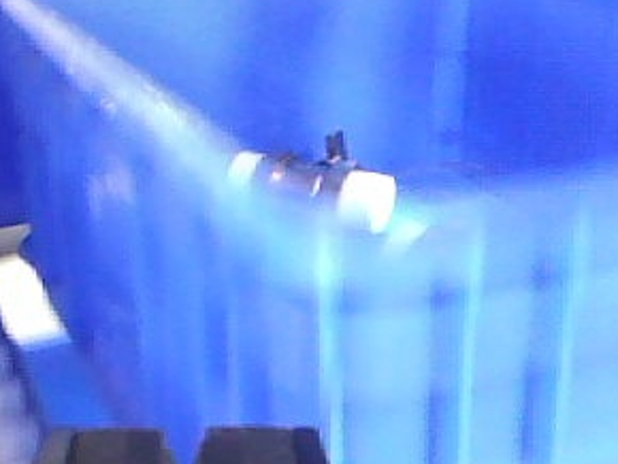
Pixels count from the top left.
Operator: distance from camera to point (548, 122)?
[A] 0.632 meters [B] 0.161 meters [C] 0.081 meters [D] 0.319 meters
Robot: [A] 0.632 meters
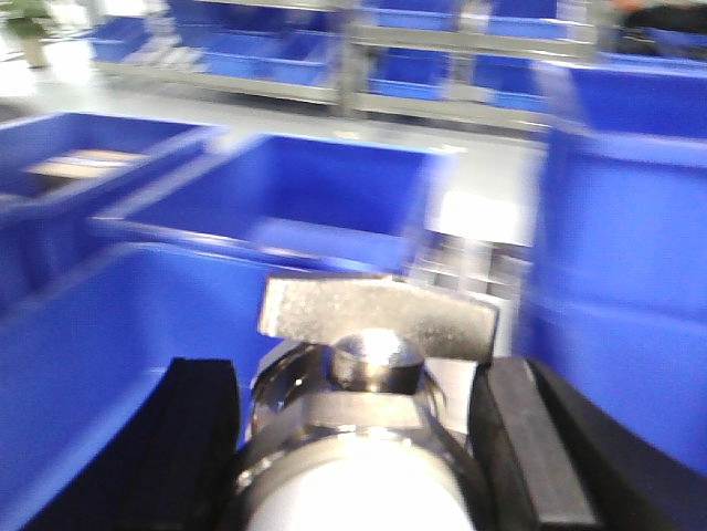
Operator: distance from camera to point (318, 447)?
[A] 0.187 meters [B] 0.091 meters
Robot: [B] 0.091 meters
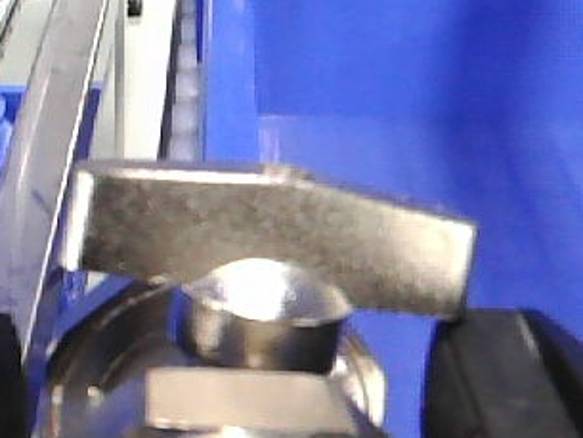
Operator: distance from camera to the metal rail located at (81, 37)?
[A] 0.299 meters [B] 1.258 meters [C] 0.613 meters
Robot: [C] 0.613 meters
